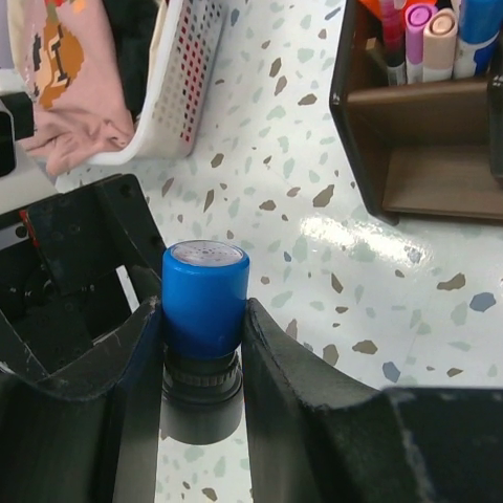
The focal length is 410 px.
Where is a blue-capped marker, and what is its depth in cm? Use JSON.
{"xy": [204, 272], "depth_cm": 11.9}
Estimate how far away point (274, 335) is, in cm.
10.5
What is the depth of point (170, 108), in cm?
42.1
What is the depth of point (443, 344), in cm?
29.3
